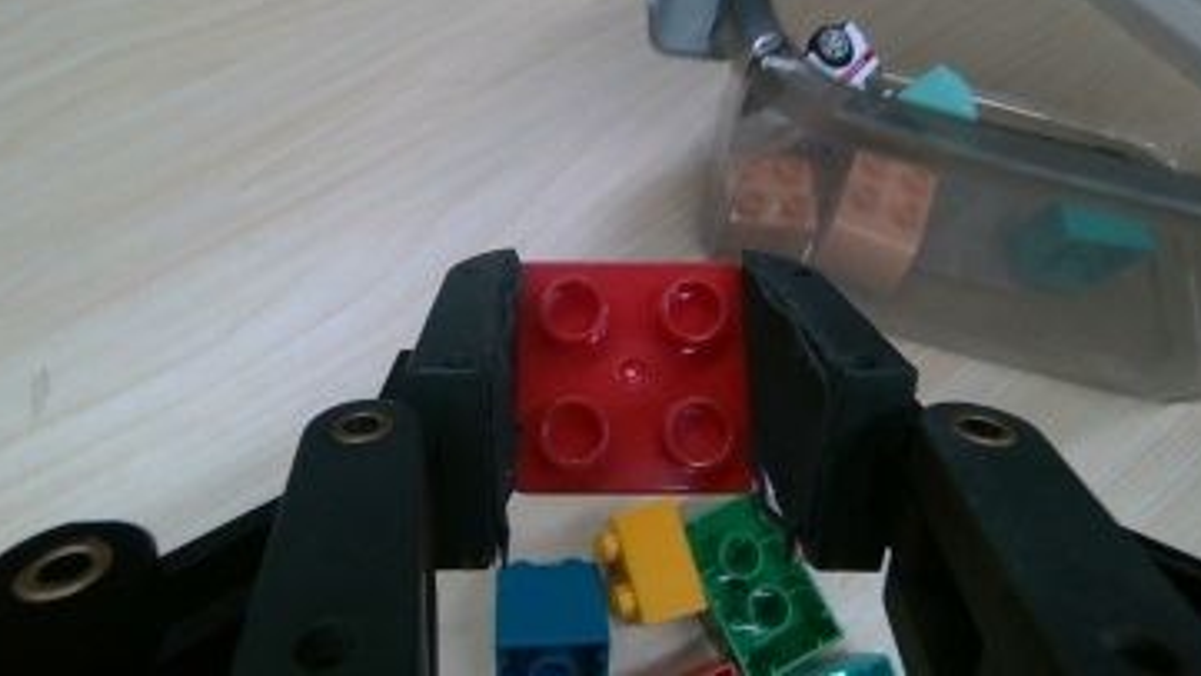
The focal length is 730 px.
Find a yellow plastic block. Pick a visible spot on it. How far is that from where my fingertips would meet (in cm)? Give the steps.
Where the fingertips would meet: pixel (629, 325), depth: about 11.4 cm
Yellow plastic block: pixel (643, 551), depth: about 20.7 cm
Forward = object depth - fingertip depth = 20.7 - 11.4 = 9.3 cm
Right of the fingertips: about 1.2 cm
Down from the fingertips: about 7.1 cm
Total distance = sqrt(forward^2 + right^2 + down^2) = sqrt(9.3^2 + 1.2^2 + 7.1^2) = 11.8 cm
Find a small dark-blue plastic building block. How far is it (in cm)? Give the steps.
Pixel: (550, 604)
Opposite edges: (497, 617), (607, 617)
Apparent size = 607 - 497 = 110 px
True size: about 3.1 cm
Depth = focal length * true size / apparent size = 730 * 3.1 / 110 = 20.6 cm
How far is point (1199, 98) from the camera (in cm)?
33.3
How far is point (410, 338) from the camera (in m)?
0.263
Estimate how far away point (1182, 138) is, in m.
0.322
